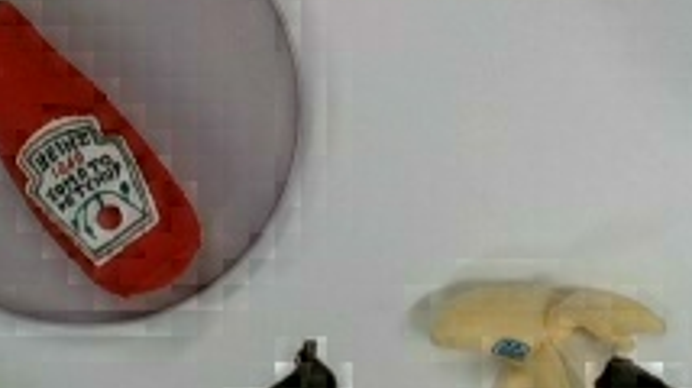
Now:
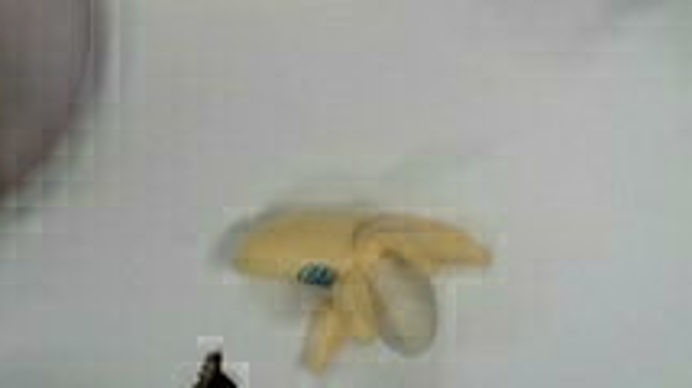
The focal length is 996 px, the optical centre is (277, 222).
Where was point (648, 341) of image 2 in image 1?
[347, 190]
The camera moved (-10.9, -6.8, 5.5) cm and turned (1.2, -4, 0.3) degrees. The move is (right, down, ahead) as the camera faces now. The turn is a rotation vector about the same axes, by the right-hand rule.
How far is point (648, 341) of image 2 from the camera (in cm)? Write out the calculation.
Match in image 1: (347, 190)
Lens distortion: small
With the camera's turn undone = (347, 190) rotated by (-1.2, 4, -0.3) degrees = (417, 210)
Shift in x = 417 − 648 = -231 px
Pixels from centre = 417 − 277 = 140 px
Depth = (focal length × move right − pixels from centre × move ahead) ÷ shift = (996 × (-10.9) − 140 × 5.5) ÷ (-231) = (-10856.4 − 770) ÷ (-231) = -11626.4 ÷ (-231) = 50.3 cm
